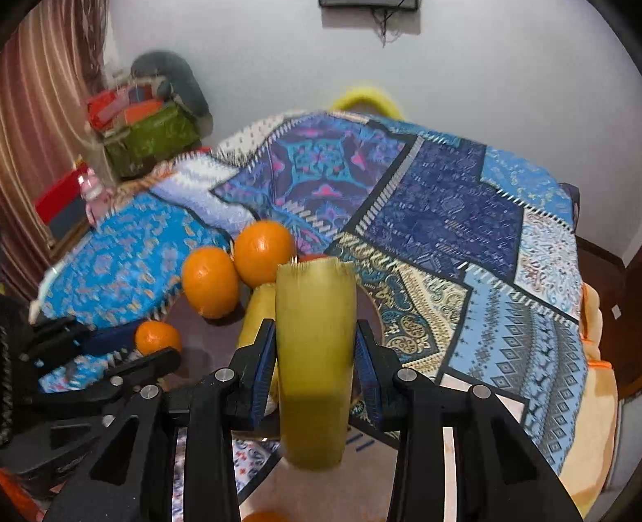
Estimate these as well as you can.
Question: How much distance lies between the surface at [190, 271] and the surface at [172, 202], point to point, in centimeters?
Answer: 17.9

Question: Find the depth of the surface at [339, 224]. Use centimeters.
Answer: 30.7

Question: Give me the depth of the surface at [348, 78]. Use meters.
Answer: 0.917

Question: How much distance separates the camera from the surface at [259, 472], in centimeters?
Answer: 13.1

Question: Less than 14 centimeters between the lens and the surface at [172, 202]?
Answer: No

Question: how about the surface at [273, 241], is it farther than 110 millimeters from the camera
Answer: Yes

